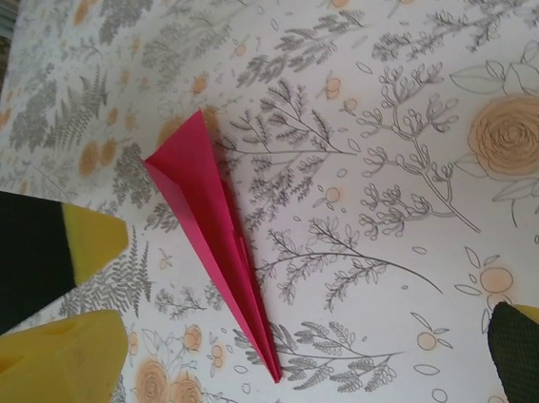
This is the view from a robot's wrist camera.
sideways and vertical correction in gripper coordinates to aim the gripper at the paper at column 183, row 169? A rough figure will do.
Left by 9 centimeters, down by 4 centimeters.
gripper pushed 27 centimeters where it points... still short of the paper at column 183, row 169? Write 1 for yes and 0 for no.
0
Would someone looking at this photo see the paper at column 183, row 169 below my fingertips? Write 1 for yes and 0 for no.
0.
